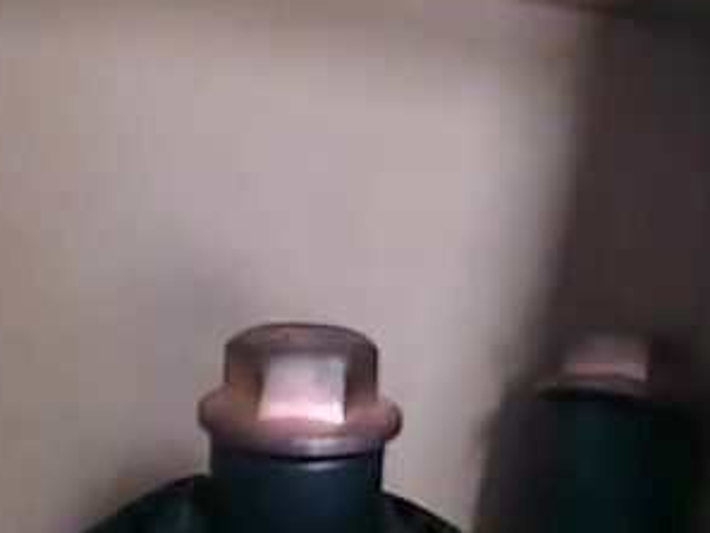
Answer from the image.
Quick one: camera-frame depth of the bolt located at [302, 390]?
Approximately 11.9 centimeters
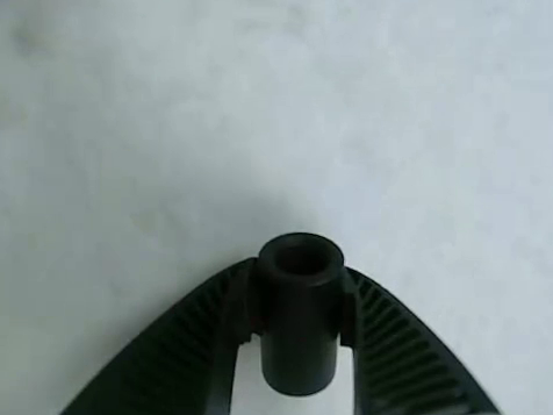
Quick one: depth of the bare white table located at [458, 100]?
Approximately 13.8 centimeters
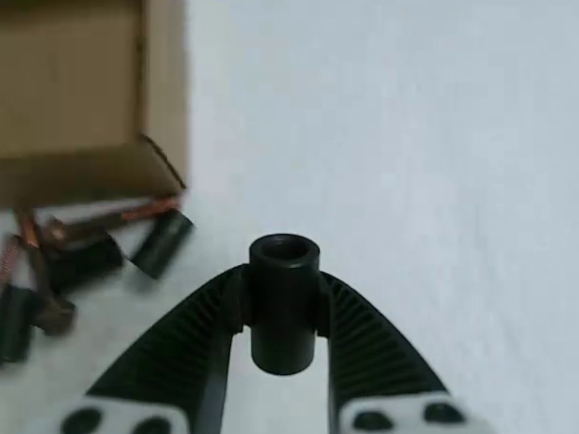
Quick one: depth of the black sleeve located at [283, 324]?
Approximately 12.8 centimeters
